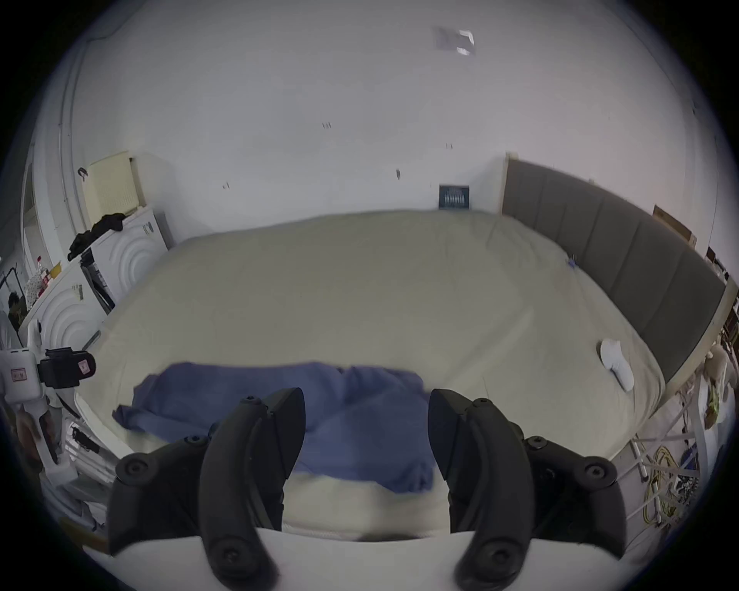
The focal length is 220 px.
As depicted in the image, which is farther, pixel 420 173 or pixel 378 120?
pixel 420 173

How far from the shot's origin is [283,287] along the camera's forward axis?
56.3cm

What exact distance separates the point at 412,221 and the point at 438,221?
0.380ft

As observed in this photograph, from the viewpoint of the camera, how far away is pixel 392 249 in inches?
27.03

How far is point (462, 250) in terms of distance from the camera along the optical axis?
0.658 m

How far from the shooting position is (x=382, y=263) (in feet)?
2.048

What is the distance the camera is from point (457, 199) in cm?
108.1

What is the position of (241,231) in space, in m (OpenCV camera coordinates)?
(-0.720, -0.366, 1.062)

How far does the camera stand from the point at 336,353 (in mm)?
389

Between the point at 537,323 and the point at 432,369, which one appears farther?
the point at 537,323

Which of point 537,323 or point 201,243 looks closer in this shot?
point 537,323

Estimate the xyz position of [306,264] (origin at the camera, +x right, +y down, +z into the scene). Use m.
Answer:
(-0.193, -0.096, 0.651)

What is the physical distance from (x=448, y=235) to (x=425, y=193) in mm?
464

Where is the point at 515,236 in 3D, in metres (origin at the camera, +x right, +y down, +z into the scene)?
(0.573, -0.237, 0.719)

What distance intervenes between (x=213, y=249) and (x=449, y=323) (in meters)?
1.073

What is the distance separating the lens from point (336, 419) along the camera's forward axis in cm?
24.6

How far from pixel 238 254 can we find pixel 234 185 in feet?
1.878

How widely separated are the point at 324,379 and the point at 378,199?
102.2cm

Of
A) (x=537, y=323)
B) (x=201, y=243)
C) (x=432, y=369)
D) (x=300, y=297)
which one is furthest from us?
(x=201, y=243)

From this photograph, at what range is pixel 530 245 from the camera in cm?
64.1

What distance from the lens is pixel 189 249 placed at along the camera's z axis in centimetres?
92.8

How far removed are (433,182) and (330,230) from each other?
62.6 centimetres

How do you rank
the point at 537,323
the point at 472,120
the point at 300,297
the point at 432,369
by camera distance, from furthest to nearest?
the point at 472,120
the point at 300,297
the point at 537,323
the point at 432,369
